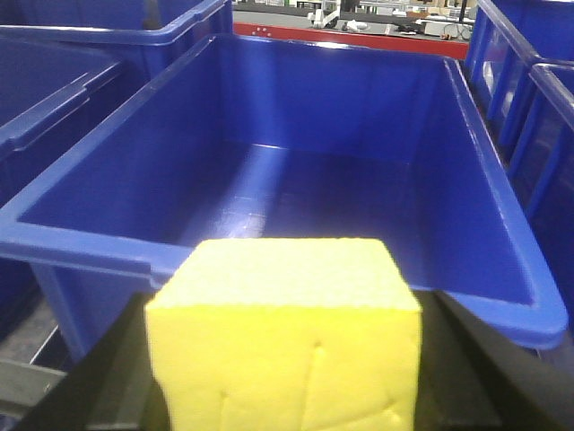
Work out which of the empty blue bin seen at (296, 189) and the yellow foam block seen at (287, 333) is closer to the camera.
yellow foam block
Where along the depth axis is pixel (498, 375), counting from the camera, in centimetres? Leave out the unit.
7.3
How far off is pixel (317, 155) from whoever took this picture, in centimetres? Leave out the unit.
71.4
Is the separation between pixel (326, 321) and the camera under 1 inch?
No
